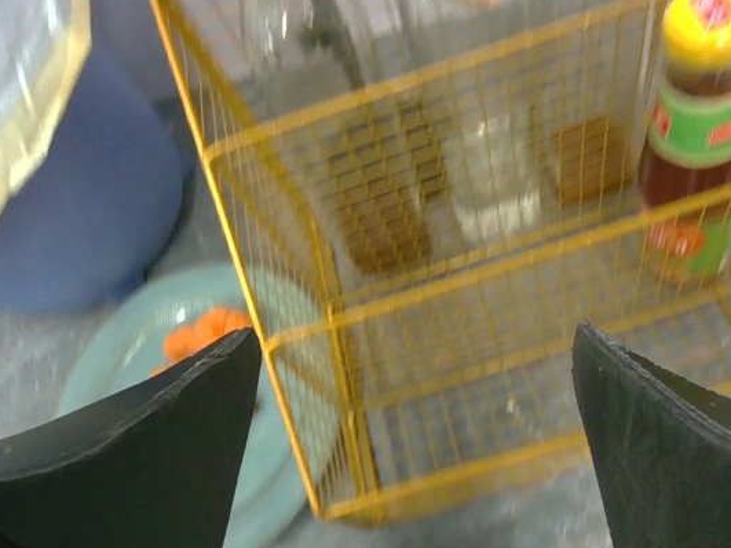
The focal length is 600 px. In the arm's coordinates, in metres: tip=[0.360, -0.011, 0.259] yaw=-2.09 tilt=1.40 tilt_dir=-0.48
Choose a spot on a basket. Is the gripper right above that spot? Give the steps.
Basket: pixel (432, 353)
Going straight down, the gripper lands at: (500, 492)
Error right in the picture ≈ -0.040 m
Error up in the picture ≈ 0.091 m
Picture right, in the arm's axes = (cos(yaw), sin(yaw)) = (cos(-2.09), sin(-2.09)) = (-0.496, -0.868)
Picture up, in the arm's axes = (-sin(yaw), cos(yaw)) = (0.868, -0.496)
Move = error right × picture right + error up × picture up = -0.040 × (-0.496, -0.868) + 0.091 × (0.868, -0.496) = (0.099, -0.010) m
New position = tip + move = (0.360, -0.011) + (0.099, -0.010) = (0.459, -0.021) m
Distance to move = √(0.099² + (-0.010)²) = 0.100 m
Lined up (within 0.02 m)? 0.100 ≥ 0.02, so no
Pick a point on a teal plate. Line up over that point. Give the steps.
Teal plate: pixel (120, 360)
Going straight down, the gripper lands at: (500, 492)
Error right in the picture ≈ -0.277 m
Error up in the picture ≈ 0.101 m
Picture right, in the arm's axes = (cos(yaw), sin(yaw)) = (cos(-2.09), sin(-2.09)) = (-0.496, -0.868)
Picture up, in the arm's axes = (-sin(yaw), cos(yaw)) = (0.868, -0.496)
Move = error right × picture right + error up × picture up = -0.277 × (-0.496, -0.868) + 0.101 × (0.868, -0.496) = (0.225, 0.190) m
New position = tip + move = (0.360, -0.011) + (0.225, 0.190) = (0.585, 0.179) m
Distance to move = √(0.225² + 0.190²) = 0.294 m
Lined up already (within 0.02 m)? 0.294 ≥ 0.02, so no
